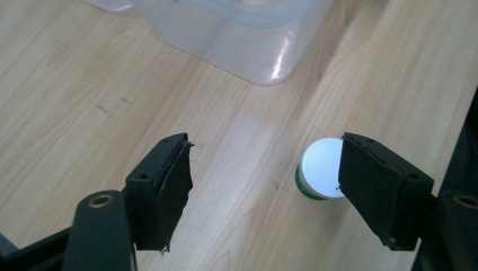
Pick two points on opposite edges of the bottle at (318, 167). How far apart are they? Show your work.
Actual size ≈ 3.9 cm
Endpoints: (318, 140), (319, 199)
Size in the image = √((319 − 318)² + (199 − 140)²) = 59 px
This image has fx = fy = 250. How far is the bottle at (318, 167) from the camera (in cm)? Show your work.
Depth = focal length × actual size ÷ size in the image = 250 × 3.9 ÷ 59 = 16.5 cm
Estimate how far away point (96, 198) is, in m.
0.07
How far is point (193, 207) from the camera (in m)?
0.22
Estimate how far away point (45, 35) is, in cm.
30.1
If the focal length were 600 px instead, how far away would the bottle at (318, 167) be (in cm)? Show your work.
Depth = focal length × actual size ÷ size in the image = 600 × 3.9 ÷ 59 = 39.7 cm
